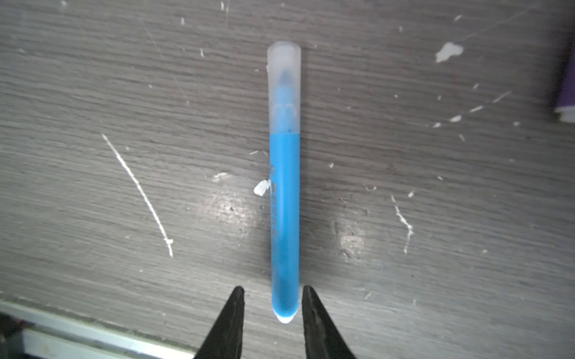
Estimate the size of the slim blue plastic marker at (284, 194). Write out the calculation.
True size ~ 13.2 cm
Edges: (284, 41), (284, 322)
Apparent size = 322 - 41 = 281 px
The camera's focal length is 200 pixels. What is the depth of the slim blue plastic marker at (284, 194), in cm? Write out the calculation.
Distance = focal length * true size / apparent size = 200 * 13.2 / 281 = 9.4 cm
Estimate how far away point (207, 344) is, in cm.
6.2
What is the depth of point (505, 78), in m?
0.088
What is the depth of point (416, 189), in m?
0.102
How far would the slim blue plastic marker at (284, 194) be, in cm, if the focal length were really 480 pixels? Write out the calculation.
Distance = focal length * true size / apparent size = 480 * 13.2 / 281 = 22.5 cm
